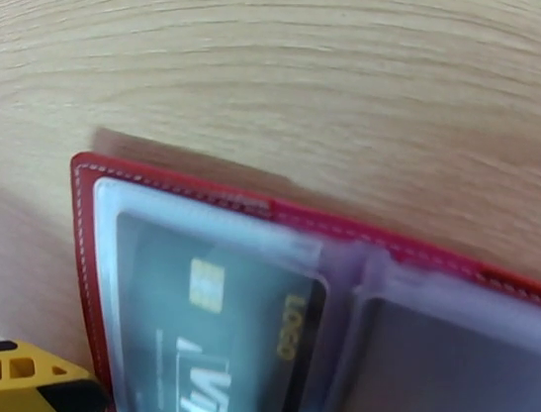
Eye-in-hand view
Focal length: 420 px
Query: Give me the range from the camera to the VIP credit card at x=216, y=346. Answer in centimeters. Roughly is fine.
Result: Maybe 9 cm.
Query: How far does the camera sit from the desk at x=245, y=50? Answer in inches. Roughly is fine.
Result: Maybe 3 in.
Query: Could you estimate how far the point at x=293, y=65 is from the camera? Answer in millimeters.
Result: 80 mm, roughly.
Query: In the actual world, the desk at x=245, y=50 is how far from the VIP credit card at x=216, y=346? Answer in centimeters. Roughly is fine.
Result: Somewhere around 7 cm.
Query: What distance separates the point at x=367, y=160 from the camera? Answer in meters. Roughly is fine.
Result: I'd estimate 0.08 m.
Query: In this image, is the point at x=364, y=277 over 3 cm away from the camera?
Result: Yes.
